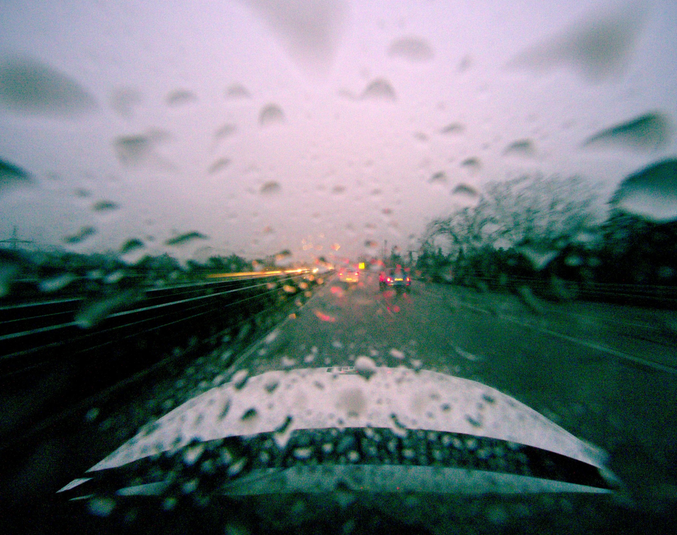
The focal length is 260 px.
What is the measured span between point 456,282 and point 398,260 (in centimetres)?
918

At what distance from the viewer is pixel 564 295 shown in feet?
42.2

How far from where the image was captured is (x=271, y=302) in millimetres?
10532

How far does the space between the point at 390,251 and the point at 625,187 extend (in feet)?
113

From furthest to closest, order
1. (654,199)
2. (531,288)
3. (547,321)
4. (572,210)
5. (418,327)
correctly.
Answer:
(654,199)
(572,210)
(531,288)
(547,321)
(418,327)

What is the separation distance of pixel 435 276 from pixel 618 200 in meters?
33.0

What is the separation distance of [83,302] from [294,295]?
9403 mm

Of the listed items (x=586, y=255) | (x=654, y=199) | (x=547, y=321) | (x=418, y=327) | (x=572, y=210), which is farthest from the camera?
(x=654, y=199)

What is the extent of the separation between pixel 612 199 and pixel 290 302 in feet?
133

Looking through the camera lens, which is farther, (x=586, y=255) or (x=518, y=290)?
(x=586, y=255)

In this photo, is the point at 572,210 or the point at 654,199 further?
the point at 654,199

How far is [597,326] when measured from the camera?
6.45 m

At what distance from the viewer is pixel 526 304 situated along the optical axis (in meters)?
10.2

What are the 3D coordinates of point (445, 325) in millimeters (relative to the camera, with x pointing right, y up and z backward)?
(2769, -1469, -6778)

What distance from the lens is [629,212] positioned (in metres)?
29.9

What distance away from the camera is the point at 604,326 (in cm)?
642

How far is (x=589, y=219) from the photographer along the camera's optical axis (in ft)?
77.2

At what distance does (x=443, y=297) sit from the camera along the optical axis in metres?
13.2

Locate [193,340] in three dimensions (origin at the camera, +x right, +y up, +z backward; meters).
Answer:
(-2.81, -1.39, -5.23)

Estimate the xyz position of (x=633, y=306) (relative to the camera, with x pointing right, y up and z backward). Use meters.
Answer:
(11.25, -1.48, -9.82)

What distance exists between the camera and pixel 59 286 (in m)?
15.5

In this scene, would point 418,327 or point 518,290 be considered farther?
point 518,290

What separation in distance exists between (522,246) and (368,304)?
1113 inches
